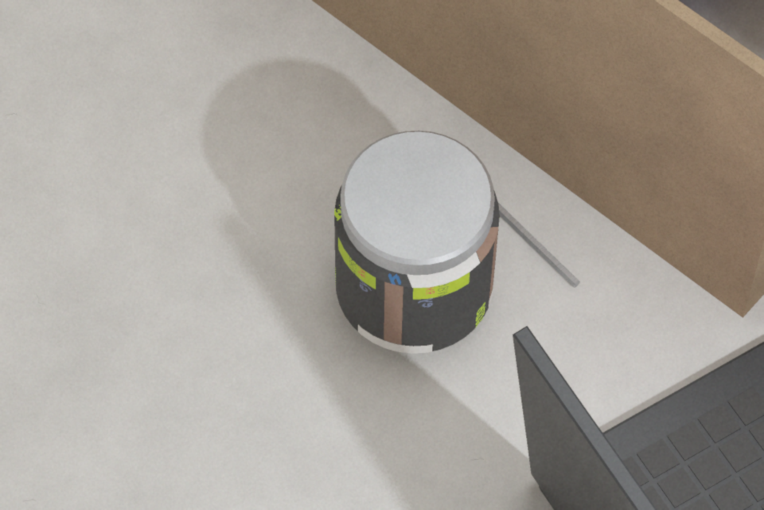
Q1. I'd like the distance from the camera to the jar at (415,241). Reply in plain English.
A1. In camera coordinates, the jar at (415,241) has a depth of 4.5 feet.

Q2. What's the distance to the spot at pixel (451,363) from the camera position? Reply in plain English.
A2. In camera coordinates, the spot at pixel (451,363) has a depth of 4.8 feet.

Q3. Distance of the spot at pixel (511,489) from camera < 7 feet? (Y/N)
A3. Y.

